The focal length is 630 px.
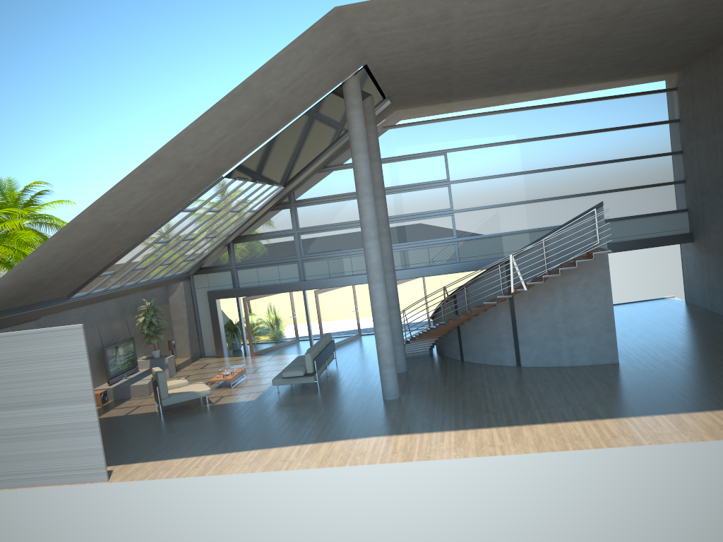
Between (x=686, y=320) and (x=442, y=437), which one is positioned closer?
(x=442, y=437)

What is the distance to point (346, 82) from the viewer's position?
13.0m

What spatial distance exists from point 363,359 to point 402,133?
699 centimetres

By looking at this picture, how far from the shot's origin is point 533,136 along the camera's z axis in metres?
19.1

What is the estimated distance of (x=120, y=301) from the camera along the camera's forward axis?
740 inches

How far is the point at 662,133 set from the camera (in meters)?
19.2

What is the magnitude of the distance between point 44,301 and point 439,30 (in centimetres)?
994

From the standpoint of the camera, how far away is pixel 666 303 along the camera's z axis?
2049 cm

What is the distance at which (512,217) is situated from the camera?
19.3 metres

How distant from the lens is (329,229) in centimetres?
1985

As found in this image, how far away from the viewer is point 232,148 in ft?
40.6

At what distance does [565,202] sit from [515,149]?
2.27 m

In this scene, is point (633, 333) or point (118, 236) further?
point (633, 333)

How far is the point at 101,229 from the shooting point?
38.4ft

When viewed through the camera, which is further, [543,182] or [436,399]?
[543,182]

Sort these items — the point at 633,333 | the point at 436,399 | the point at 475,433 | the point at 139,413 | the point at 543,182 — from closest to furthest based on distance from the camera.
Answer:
the point at 475,433 → the point at 436,399 → the point at 139,413 → the point at 633,333 → the point at 543,182

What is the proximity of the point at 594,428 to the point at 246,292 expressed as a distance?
1284 cm

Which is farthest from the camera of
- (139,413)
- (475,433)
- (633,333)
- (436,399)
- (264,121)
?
(633,333)

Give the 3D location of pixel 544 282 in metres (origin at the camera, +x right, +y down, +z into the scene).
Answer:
(4.18, 0.27, 14.29)

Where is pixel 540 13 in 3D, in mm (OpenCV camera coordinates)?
(3183, -4577, 11135)

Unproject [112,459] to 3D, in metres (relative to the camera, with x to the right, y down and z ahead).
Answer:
(-4.76, 3.60, 11.97)

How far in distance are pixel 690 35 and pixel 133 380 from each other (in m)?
16.5

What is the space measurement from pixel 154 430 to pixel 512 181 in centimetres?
1238
